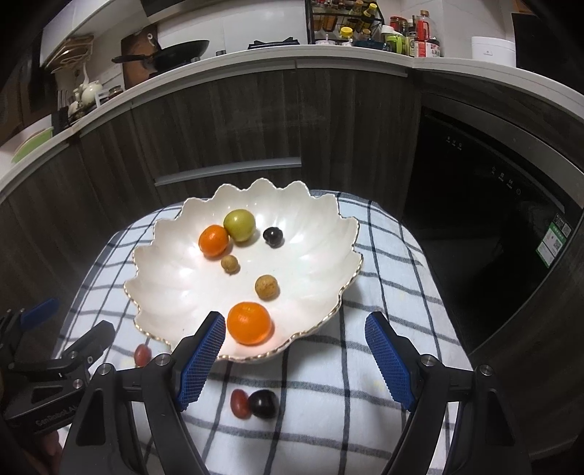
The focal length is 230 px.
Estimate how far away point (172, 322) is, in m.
0.219
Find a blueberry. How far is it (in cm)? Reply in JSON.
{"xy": [272, 235], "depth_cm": 30.7}
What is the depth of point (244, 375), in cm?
19.7
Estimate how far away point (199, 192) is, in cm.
78.2
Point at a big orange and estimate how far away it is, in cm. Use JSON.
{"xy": [248, 319], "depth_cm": 19.8}
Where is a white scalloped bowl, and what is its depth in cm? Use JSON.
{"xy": [177, 286], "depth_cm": 27.0}
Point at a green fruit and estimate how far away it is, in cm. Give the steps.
Position in the image: (240, 221)
Opposite edges: (231, 211), (250, 237)
Apparent span = sqrt((250 - 231)^2 + (237 - 211)^2) = 32 px
Actual span ≈ 4.6 cm
Distance from the camera = focal length * actual span / apparent span = 230 * 4.6 / 32 = 33.1 cm
